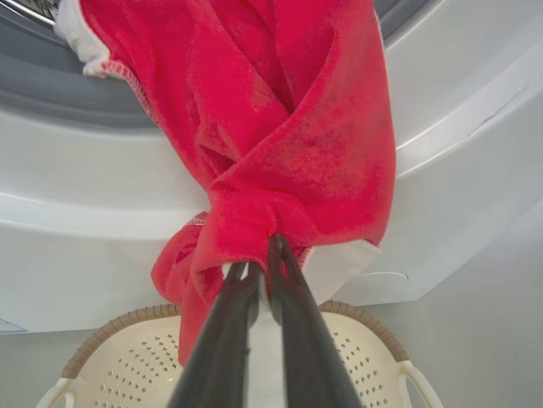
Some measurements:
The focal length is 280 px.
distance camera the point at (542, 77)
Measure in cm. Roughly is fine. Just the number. 13
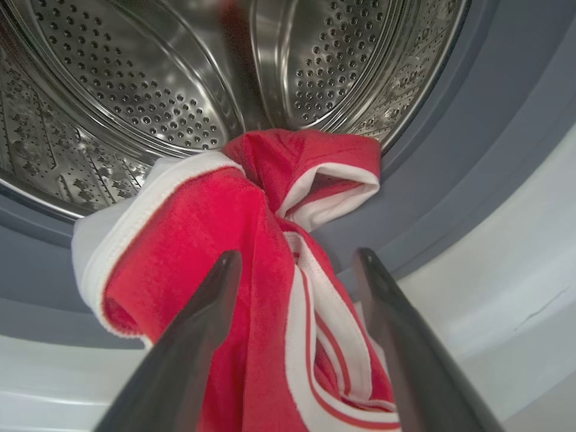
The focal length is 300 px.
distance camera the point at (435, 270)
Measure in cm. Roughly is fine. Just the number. 15
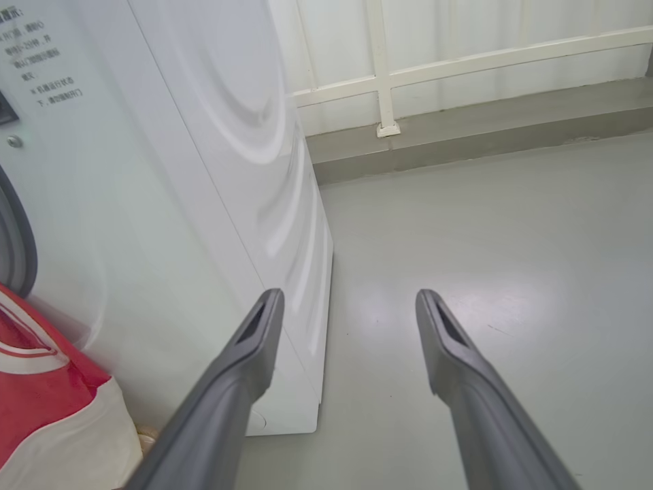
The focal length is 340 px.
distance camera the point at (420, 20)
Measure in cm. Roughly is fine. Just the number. 90
